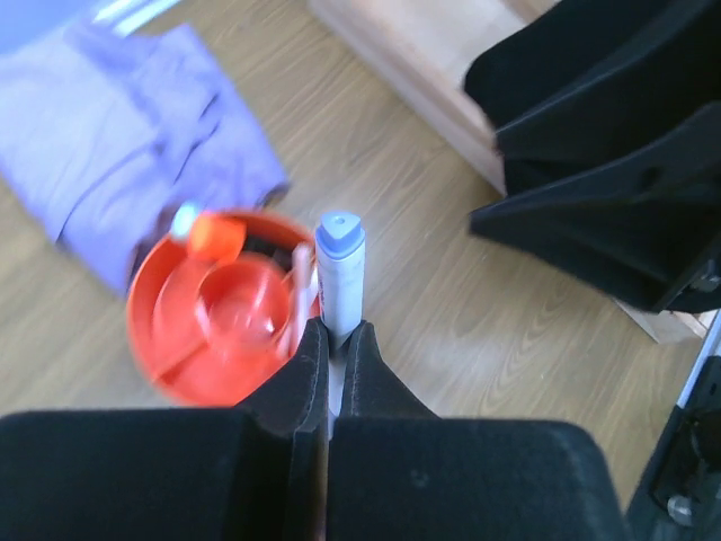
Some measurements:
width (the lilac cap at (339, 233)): 1.3 cm
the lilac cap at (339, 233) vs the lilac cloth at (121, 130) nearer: The lilac cap
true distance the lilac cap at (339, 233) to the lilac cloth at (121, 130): 34.0 cm
